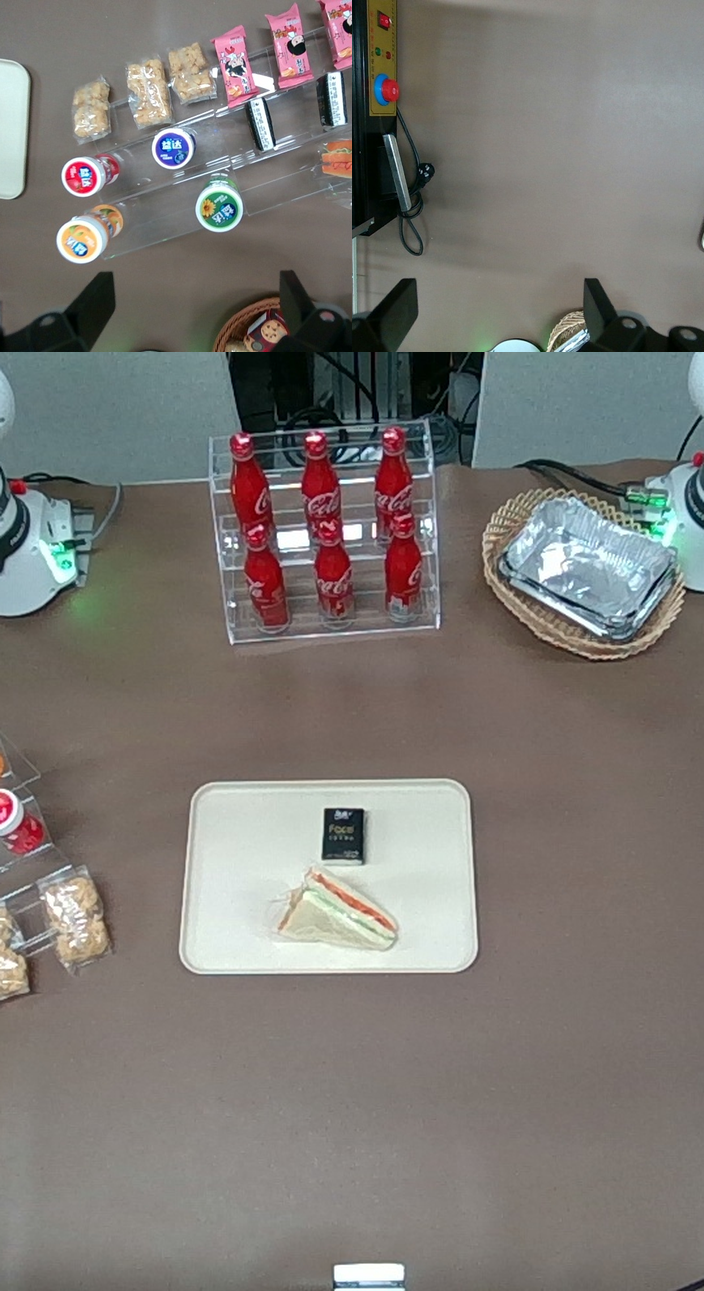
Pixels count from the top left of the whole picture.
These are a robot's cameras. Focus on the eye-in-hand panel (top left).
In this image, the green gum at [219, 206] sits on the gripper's right.
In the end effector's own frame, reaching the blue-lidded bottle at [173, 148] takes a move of 1.9 in to the left, 2.4 in up and 9.2 in forward.
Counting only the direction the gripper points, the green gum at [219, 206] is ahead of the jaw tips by 6.8 in.
